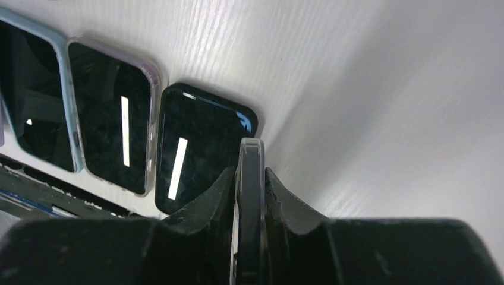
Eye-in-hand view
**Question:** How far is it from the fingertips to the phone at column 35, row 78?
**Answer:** About 20.0 cm

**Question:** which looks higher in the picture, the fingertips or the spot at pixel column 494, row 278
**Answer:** The fingertips

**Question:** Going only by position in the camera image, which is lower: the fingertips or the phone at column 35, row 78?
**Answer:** The fingertips

